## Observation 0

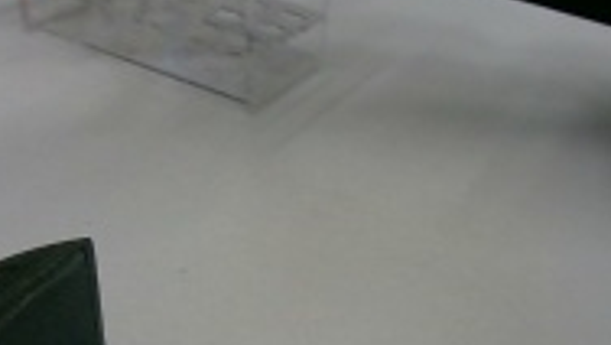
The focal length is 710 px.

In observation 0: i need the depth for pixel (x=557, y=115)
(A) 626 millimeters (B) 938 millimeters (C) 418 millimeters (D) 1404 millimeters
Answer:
C
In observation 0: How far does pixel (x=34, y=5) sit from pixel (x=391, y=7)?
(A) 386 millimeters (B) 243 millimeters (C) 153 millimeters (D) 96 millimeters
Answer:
B
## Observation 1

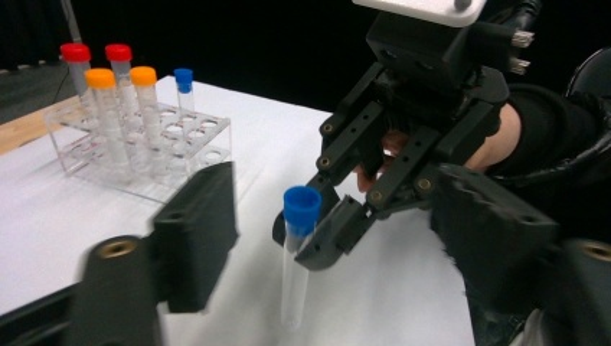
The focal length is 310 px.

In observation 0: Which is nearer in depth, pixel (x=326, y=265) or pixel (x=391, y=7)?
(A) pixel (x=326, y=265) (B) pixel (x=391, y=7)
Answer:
A
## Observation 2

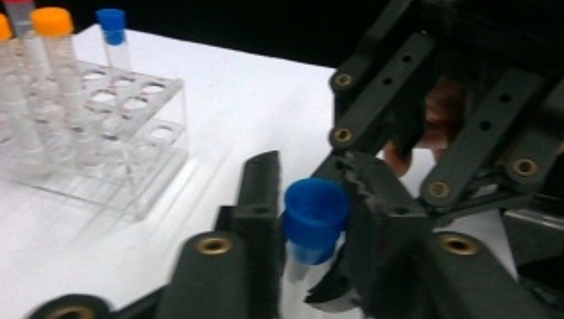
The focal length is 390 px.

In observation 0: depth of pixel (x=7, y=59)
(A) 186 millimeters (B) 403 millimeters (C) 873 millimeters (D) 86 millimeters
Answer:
B
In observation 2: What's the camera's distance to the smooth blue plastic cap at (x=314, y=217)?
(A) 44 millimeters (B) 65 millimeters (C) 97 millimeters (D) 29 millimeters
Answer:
C
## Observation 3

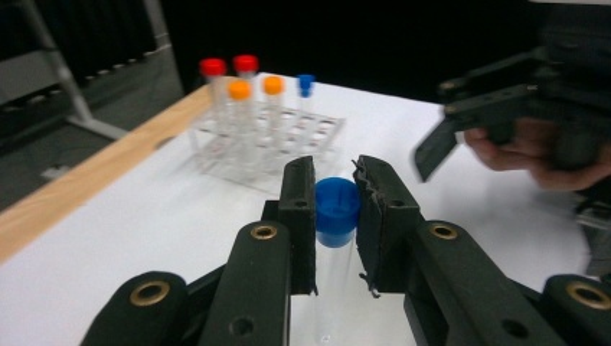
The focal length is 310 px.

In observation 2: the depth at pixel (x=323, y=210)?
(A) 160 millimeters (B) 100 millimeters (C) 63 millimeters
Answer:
B
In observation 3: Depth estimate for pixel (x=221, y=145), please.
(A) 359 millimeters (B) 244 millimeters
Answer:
A
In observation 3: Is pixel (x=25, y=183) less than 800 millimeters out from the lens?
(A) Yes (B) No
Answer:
B
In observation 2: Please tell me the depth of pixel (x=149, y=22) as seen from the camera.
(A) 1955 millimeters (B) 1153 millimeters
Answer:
B
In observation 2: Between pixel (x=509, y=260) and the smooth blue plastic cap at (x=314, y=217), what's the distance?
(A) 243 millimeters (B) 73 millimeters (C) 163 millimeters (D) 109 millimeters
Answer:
A
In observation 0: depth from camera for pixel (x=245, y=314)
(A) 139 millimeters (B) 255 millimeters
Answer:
B
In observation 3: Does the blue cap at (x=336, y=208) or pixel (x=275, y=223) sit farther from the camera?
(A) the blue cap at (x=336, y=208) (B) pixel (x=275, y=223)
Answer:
A
